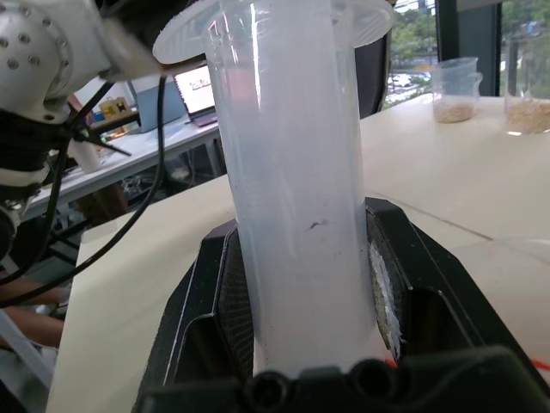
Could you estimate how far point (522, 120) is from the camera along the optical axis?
44.0 centimetres

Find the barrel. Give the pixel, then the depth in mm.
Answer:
[296,189], 74 mm

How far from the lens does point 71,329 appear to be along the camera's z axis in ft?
0.98

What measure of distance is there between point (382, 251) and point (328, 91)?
3.6 centimetres

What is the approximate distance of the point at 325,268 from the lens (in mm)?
77

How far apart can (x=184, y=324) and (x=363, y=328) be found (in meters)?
0.04

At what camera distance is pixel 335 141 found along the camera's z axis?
74mm

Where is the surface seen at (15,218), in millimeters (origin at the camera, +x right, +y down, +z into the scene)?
(-203, 10, 268)

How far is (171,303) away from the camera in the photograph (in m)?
0.07

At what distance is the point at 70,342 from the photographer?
28.5 cm

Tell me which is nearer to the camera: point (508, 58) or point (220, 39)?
point (220, 39)

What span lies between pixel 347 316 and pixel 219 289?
0.03 meters

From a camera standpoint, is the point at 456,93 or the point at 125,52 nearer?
the point at 125,52

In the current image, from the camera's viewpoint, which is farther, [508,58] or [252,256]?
[508,58]

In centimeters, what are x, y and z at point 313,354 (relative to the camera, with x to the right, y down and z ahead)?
(1.0, 3.5, 8.1)

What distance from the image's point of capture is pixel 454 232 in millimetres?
309

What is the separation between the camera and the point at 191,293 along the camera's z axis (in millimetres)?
66
